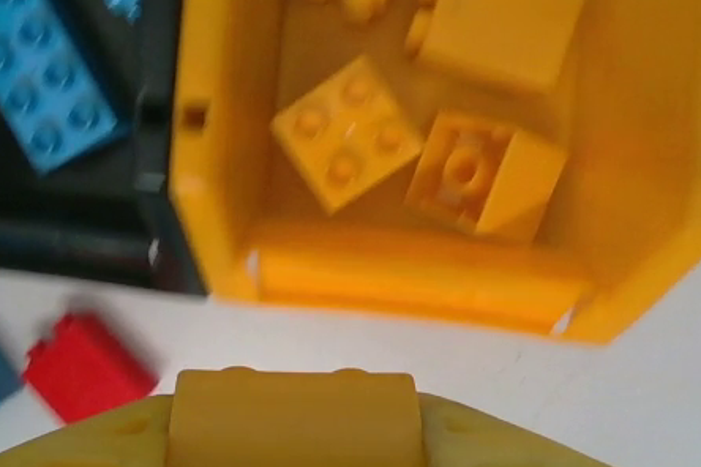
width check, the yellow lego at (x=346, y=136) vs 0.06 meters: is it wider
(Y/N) N
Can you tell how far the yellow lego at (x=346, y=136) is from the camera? About 17 centimeters
